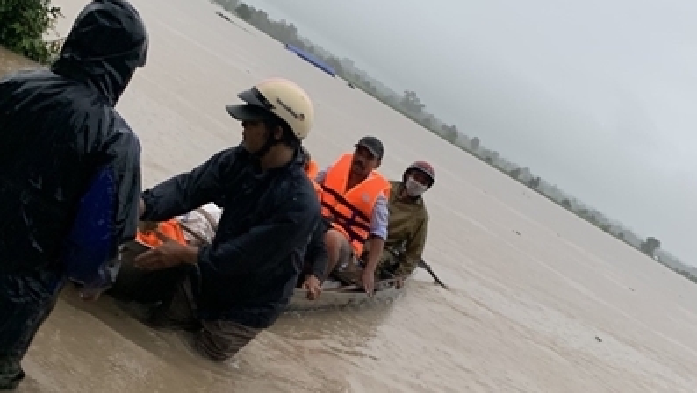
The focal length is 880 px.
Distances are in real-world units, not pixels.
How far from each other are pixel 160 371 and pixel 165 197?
107cm

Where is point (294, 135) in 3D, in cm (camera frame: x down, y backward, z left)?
(-35, -510, 32)

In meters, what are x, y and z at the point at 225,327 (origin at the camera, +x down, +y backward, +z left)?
(0.83, -5.54, 0.78)

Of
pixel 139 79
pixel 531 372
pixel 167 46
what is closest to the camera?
pixel 531 372

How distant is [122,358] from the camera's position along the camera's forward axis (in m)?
5.05

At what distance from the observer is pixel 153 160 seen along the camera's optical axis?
10.1 meters

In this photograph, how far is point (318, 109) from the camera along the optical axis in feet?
96.9

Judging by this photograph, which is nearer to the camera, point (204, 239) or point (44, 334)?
point (44, 334)

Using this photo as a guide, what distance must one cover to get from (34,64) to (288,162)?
7033 millimetres

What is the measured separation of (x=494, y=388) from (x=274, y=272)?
4.34 meters

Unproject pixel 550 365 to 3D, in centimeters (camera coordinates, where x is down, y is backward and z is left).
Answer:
(219, -1138, -260)

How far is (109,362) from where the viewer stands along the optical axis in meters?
4.92

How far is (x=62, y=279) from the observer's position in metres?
3.76

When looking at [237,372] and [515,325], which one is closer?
[237,372]

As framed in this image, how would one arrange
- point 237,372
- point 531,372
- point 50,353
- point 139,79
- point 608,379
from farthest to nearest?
point 139,79
point 608,379
point 531,372
point 237,372
point 50,353

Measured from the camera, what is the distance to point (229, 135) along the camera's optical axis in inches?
574

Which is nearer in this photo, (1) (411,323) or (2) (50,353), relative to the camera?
(2) (50,353)

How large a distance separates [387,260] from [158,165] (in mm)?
2844

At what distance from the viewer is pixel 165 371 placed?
5.23 metres

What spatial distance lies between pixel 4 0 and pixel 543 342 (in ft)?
28.0

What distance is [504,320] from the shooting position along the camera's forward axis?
12.7 m

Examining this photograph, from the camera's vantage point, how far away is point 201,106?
15.8m

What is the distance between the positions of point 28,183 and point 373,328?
5735mm
